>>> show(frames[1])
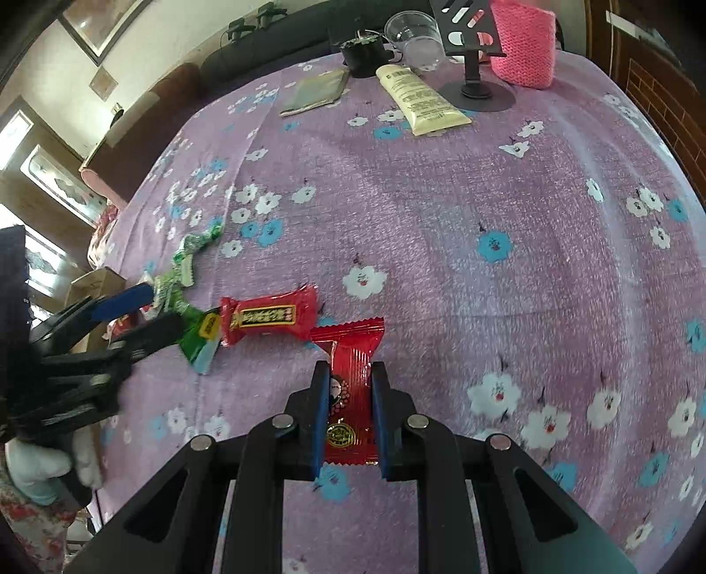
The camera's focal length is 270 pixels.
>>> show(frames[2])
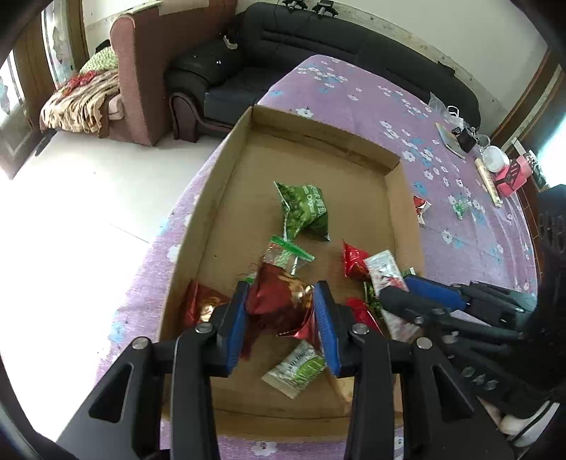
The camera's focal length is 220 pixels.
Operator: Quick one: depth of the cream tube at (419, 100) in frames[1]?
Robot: Maybe 0.188 metres.
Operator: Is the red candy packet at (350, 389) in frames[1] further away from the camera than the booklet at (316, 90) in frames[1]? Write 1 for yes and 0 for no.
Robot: 0
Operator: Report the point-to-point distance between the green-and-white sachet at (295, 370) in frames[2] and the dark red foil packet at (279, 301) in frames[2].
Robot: ~0.061 metres
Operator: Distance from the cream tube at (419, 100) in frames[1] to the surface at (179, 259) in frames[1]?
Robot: 0.267 metres
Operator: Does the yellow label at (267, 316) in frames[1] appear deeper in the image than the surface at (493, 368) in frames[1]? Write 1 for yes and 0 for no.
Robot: 1
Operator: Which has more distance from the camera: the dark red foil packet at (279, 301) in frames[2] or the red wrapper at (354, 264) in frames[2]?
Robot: The farther one is the red wrapper.
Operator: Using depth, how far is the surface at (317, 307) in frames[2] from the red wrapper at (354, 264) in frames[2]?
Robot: About 0.082 metres, straight-line.
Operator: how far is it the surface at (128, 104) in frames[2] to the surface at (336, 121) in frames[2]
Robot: Roughly 1.176 metres.
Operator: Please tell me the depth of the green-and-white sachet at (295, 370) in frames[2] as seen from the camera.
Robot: 0.131 metres, roughly.
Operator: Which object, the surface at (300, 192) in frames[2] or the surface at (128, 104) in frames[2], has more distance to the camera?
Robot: The surface at (128, 104) in frames[2] is more distant.
